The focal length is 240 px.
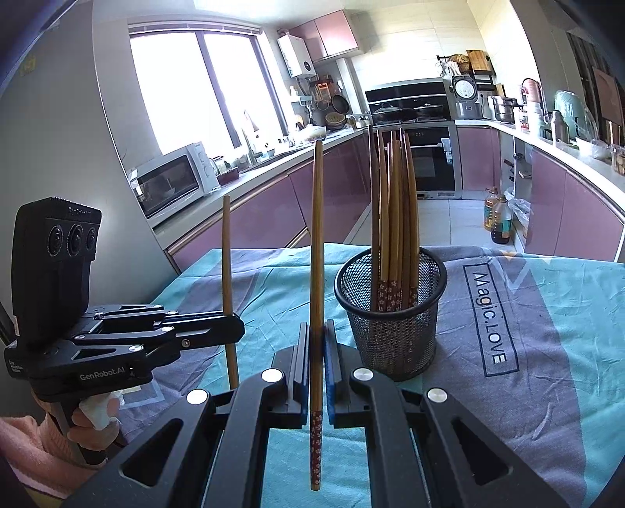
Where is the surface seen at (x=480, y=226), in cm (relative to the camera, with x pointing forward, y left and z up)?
(156.6, -133.8, 35.2)

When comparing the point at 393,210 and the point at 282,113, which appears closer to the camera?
the point at 393,210

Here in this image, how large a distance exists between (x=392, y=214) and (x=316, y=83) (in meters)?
2.855

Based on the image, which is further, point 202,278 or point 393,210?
point 202,278

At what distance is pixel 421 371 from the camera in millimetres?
195

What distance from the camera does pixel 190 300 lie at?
0.418m

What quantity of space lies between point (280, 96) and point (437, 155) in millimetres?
1636

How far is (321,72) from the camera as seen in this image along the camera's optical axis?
2.160 meters

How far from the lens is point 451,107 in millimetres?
1715

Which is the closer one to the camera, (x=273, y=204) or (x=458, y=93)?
(x=273, y=204)

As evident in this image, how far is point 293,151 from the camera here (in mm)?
1641

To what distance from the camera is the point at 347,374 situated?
0.082 meters

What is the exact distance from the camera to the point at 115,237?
42.3 centimetres

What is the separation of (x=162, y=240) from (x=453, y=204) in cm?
231.3

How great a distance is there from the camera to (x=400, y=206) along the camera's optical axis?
0.638 feet

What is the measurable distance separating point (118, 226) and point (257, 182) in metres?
0.633

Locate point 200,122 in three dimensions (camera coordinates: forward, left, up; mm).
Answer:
(1327, 801, 1048)

